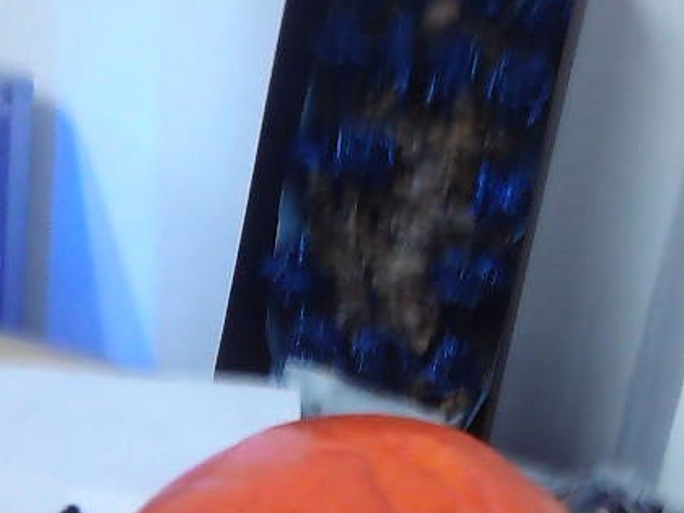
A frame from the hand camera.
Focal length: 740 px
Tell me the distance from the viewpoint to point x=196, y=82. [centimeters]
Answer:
About 70.4 cm.
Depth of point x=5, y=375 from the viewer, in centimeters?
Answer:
About 37.1 cm.
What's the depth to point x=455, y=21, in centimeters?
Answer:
About 54.8 cm.
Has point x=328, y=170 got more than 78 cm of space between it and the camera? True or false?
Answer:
False.
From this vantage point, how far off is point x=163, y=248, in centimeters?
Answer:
About 75.4 cm.
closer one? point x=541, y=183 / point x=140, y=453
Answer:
Point x=140, y=453.
